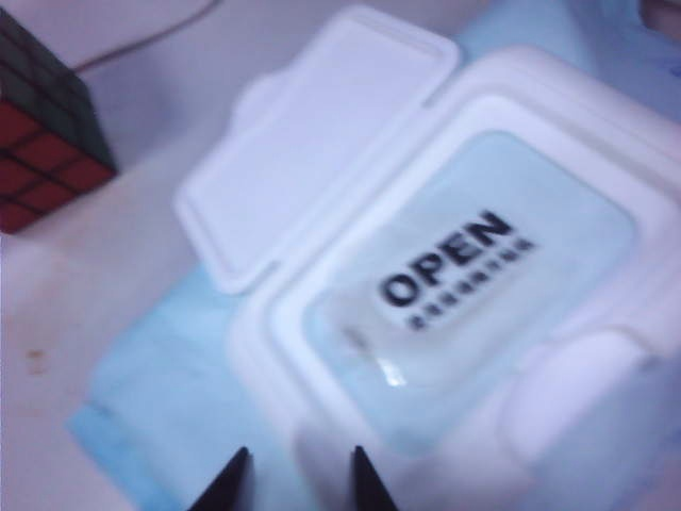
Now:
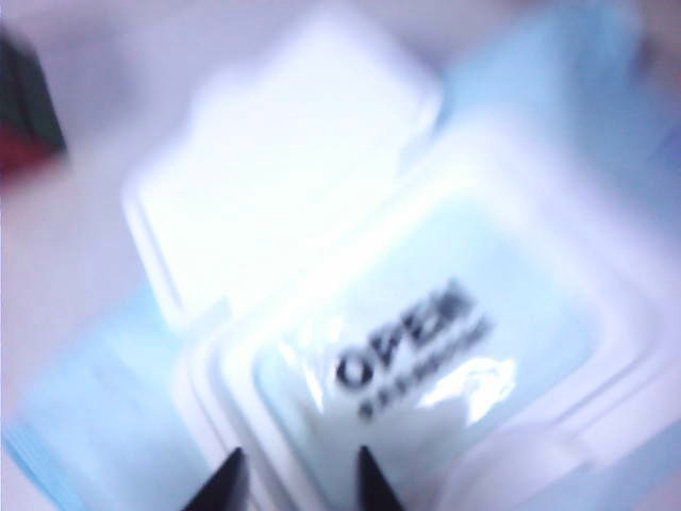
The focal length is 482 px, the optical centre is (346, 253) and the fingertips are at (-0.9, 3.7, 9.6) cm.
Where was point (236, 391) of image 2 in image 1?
[287, 339]
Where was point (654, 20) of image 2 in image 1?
out of view
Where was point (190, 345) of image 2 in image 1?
[244, 305]
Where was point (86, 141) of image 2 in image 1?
[137, 154]
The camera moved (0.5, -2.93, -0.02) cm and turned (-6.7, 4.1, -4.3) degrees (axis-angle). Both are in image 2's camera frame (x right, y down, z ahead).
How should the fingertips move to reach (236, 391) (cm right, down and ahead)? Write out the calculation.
In image 1: (287, 339)
Lens distortion: small
Corrected for the turn = (287, 339) rotated by (6.7, -4.1, 4.3) degrees = (248, 277)
Parallax in y = 277 - 391 = -114 px
Pixels from centre = 277 - 253 = 24 px
Depth = (focal length · move down - pixels from centre · move ahead) / parallax = (482 · (-2.93) - 24 · (-0.02)) / (-114) = (-1412.26 - (-0.48)) / (-114) = -1411.78 / (-114) = 12.4 cm
Right of the camera = (x - centre x) · depth / focal length = (236 - 346) · 12.4 / 482 = -2.8 cm
Down from the camera = (y - centre y) · depth / focal length = (391 - 253) · 12.4 / 482 = 3.6 cm
Offset = (right, down, depth) - fingertips = (-2.8, 3.6, 12.4) - (-0.9, 3.7, 9.6) = (-1.9, -0.1, 2.8) cm
Between the fingers? no
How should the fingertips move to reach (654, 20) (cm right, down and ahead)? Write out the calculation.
In image 1: out of view, so can't triangulate
Depth by eye ≈ 15.6 cm
Right of the camera = (x - centre x) · depth / focal length = (654 - 346) · 15.6 / 482 = 10.0 cm
Down from the camera = (y - centre y) · depth / focal length = (20 - 253) · 15.6 / 482 = -7.5 cm
Offset = (right, down, depth) - fingertips = (10.0, -7.5, 15.6) - (-0.9, 3.7, 9.6) = (10.9, -11.2, 6.0) cm
Between the fingers? no
